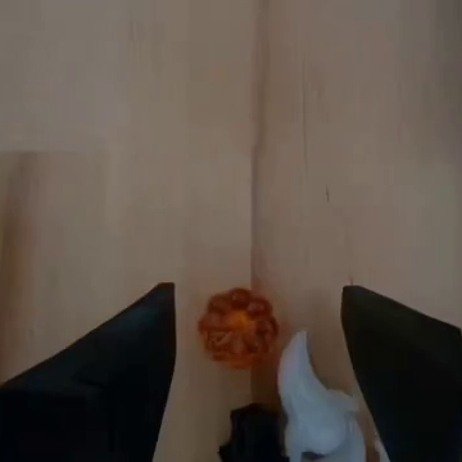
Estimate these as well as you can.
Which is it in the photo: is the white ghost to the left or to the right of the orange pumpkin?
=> right
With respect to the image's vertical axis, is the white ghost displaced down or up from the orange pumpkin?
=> down
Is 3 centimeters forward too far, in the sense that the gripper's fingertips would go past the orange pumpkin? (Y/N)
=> Y
